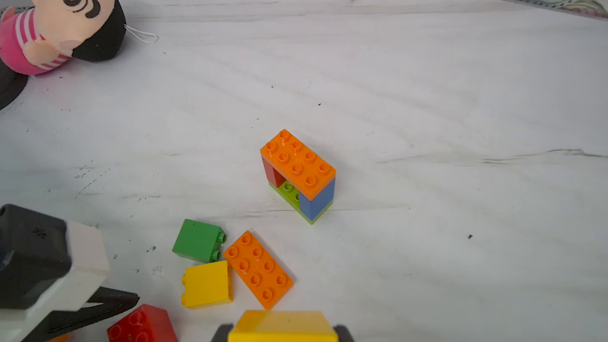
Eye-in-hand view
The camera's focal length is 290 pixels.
[request] From the viewpoint of someone looking back toward the camera, is the studded orange top brick at (309, 173) right of the small green studded plastic brick at (199, 241)?
[reply] No
[request] If the photo were a map with north at the top, would the small green studded plastic brick at (199, 241) be south of the studded orange top brick at (309, 173)?
[reply] Yes
[request] To slide the small green studded plastic brick at (199, 241) toward the studded orange top brick at (309, 173), which way do I push it, right or left, from the camera's view?
[reply] Right
